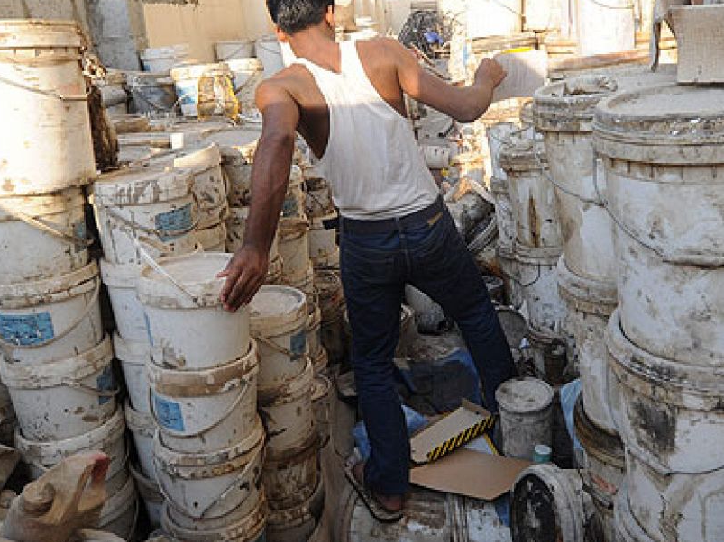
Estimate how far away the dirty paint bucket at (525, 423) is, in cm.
326.4
